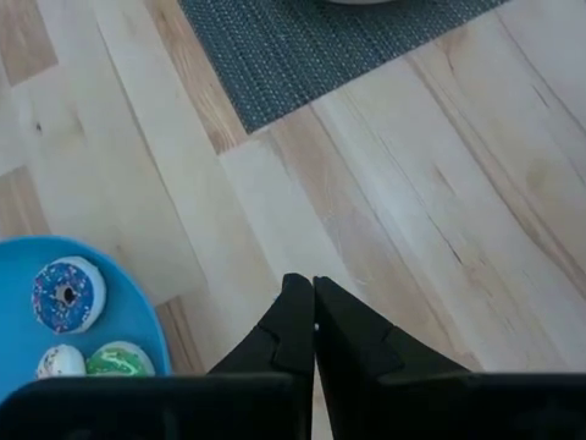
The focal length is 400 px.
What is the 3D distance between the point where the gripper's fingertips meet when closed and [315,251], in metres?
0.158

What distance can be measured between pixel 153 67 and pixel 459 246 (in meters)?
0.266

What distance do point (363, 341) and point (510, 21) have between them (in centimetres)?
31.7

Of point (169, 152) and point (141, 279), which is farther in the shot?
point (169, 152)

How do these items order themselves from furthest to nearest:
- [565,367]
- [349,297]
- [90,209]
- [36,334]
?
[90,209] → [36,334] → [565,367] → [349,297]

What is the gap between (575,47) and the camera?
0.286 meters

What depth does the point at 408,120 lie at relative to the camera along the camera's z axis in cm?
28.4

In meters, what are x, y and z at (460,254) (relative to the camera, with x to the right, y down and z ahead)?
(0.107, 0.022, 0.258)

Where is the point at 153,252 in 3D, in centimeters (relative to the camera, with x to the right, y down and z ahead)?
(-9.9, 2.3, 27.6)

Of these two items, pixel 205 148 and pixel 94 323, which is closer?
pixel 94 323

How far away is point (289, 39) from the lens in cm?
30.9

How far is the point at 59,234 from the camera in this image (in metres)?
0.286

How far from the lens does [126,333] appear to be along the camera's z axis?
9.92 inches

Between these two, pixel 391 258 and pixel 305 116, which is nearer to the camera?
pixel 391 258

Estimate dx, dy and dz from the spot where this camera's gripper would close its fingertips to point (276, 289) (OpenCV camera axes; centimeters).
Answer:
(-1.6, 2.7, 15.3)

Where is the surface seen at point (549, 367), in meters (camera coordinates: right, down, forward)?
(0.151, 0.087, 0.238)

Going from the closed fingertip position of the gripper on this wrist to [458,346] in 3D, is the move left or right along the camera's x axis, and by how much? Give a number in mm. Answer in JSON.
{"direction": "right", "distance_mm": 95}

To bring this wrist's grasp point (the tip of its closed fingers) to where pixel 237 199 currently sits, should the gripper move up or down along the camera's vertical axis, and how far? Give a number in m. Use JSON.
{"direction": "up", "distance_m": 0.033}

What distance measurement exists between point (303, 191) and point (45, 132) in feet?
0.705

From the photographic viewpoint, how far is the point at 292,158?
0.934ft

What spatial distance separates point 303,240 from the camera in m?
0.269

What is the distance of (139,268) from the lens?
274 mm

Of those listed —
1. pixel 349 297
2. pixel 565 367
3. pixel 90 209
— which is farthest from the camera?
pixel 90 209

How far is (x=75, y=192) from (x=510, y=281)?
0.310m

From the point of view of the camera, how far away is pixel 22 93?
32.0 centimetres

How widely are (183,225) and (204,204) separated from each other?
0.021m

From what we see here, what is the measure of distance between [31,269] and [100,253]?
0.060 m
